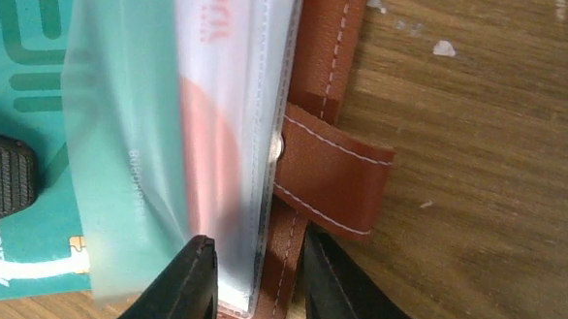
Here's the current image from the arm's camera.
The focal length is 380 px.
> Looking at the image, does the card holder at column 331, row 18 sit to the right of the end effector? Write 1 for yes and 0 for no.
1
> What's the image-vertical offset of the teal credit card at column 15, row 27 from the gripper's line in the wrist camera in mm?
Up 53 mm.
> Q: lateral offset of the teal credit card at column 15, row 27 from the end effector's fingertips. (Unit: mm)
Left 58 mm.
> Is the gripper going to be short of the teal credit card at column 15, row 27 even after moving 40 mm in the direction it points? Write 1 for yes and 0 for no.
0
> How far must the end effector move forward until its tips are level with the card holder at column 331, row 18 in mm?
About 11 mm.
